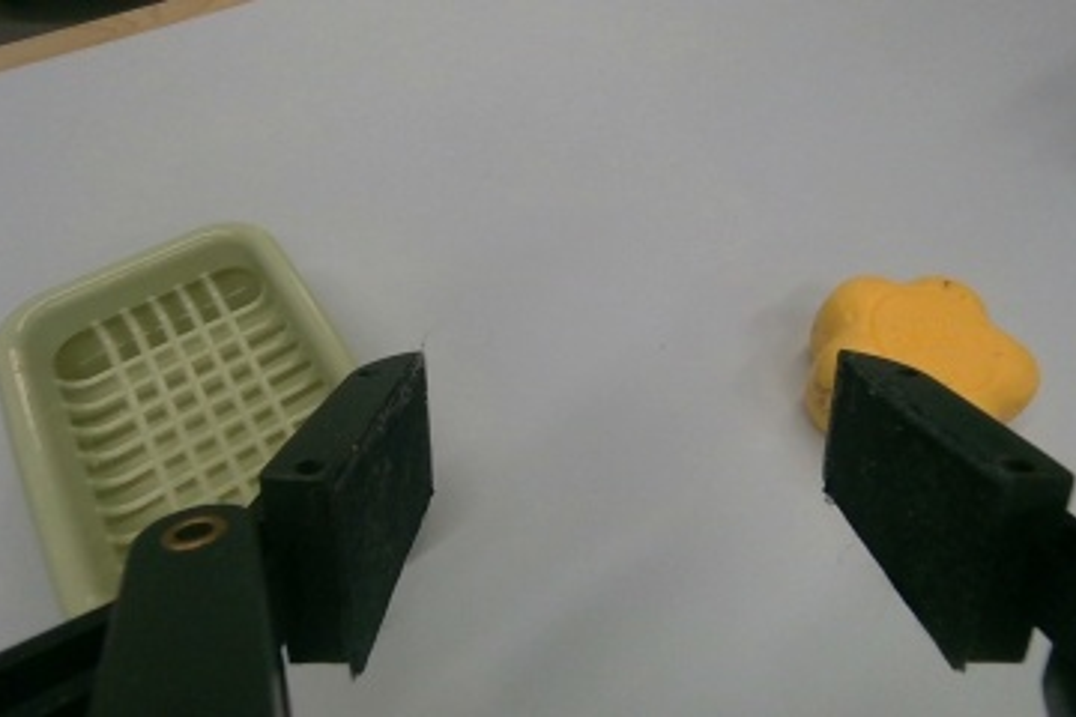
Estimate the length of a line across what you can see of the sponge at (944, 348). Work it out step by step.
True size ≈ 6.2 cm
Opposite edges: (809, 355), (1024, 345)
Apparent size = √((1024 - 809)² + (355 - 345)²) = 215 px
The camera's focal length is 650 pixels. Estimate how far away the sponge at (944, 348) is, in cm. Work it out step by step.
Depth = focal length × true size / apparent size = 650 × 6.2 / 215 = 18.7 cm
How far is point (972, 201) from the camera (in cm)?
27.5
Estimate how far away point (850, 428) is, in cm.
9.4
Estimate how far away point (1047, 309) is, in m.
0.24
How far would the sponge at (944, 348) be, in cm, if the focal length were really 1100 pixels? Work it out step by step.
Depth = focal length × true size / apparent size = 1100 × 6.2 / 215 = 31.7 cm
